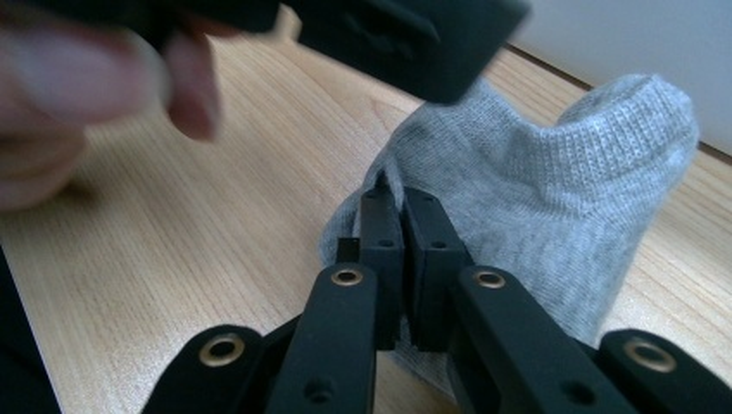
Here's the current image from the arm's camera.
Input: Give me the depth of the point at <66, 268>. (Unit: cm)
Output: 12.2 cm
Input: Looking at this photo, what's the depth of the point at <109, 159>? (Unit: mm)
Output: 145 mm
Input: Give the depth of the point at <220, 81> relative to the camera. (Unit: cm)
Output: 16.6 cm
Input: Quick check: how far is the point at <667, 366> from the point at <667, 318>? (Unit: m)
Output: 0.072 m
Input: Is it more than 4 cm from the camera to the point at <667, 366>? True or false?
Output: true
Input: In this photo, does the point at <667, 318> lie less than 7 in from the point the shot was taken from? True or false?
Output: true
